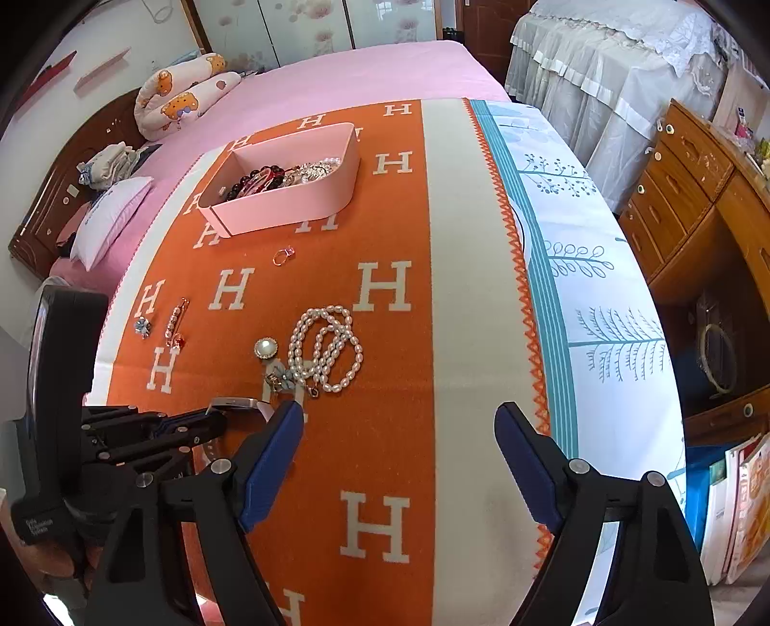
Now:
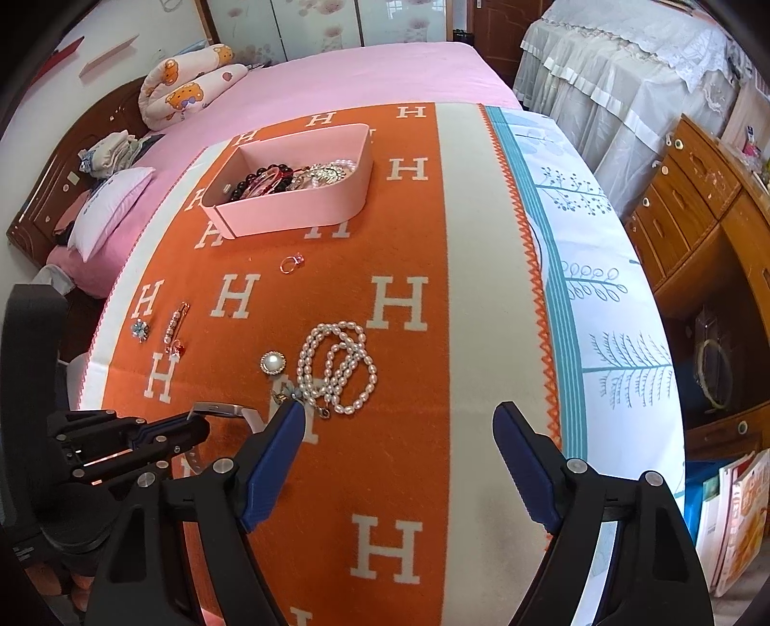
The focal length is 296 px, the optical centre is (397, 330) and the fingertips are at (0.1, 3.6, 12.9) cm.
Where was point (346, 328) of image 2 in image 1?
[333, 311]
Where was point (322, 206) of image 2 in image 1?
[311, 201]
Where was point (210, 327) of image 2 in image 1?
[208, 319]
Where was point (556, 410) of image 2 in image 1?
[542, 383]
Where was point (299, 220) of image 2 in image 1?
[290, 216]
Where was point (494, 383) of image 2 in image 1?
[477, 358]
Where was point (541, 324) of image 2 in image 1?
[524, 300]
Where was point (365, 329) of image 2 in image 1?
[352, 311]
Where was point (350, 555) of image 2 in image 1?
[340, 534]
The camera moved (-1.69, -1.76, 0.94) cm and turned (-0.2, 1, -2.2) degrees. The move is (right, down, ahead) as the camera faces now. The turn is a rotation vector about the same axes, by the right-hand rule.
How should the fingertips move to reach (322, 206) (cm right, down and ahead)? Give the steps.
Match in image 1: (311, 201)
Lens distortion: too large to triangulate
Depth by eye ≈ 28.5 cm
Right of the camera ≈ -7.9 cm
Down from the camera ≈ -13.0 cm
Offset = (right, down, depth) − fingertips = (-7.9, -13.0, 28.5) − (0.1, 3.6, 12.9) = (-8.0, -16.6, 15.6) cm
Between the fingers? no
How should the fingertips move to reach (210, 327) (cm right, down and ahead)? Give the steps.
Match in image 1: (208, 319)
Lens distortion: too large to triangulate
Depth by eye ≈ 26.8 cm
Right of the camera ≈ -19.9 cm
Down from the camera ≈ -0.3 cm
Offset = (right, down, depth) − fingertips = (-19.9, -0.3, 26.8) − (0.1, 3.6, 12.9) = (-20.0, -3.9, 13.9) cm
Between the fingers? no
